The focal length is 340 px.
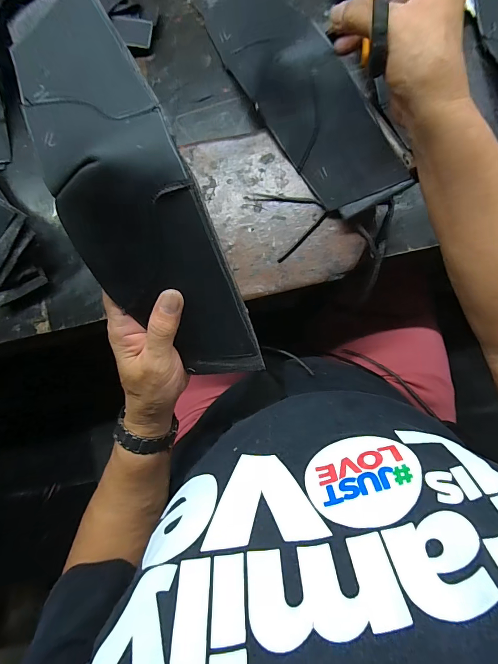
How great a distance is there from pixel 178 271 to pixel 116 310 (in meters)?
0.06

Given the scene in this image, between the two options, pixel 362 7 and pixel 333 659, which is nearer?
pixel 333 659

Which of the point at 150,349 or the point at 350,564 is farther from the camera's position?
the point at 150,349

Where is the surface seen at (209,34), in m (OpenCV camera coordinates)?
(-0.045, -0.335, 0.372)

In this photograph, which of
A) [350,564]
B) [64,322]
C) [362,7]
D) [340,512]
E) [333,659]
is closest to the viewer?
[333,659]

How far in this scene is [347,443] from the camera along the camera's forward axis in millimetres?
247

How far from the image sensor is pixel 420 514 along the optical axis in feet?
0.62

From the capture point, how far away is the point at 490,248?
25.9 centimetres

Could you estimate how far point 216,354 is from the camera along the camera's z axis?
0.916ft

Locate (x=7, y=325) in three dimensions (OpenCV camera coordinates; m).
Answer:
(-0.269, -0.008, 0.376)

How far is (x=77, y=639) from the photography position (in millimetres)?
207

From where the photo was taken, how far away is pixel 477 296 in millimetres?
280

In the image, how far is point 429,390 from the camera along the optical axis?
438 mm

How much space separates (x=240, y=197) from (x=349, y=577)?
318mm

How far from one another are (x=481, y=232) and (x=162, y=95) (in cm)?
35.1

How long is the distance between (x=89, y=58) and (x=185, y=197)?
0.408 feet

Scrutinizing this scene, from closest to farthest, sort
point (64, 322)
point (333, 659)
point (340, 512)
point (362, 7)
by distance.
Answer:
point (333, 659), point (340, 512), point (362, 7), point (64, 322)

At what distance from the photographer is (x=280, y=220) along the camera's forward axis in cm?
34.5

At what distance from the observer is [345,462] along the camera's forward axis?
0.23m

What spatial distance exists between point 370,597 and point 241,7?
518 millimetres

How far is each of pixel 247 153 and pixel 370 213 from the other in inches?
5.58

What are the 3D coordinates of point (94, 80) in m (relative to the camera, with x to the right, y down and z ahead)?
(-0.103, -0.167, 0.219)

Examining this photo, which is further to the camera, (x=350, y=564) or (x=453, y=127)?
(x=453, y=127)
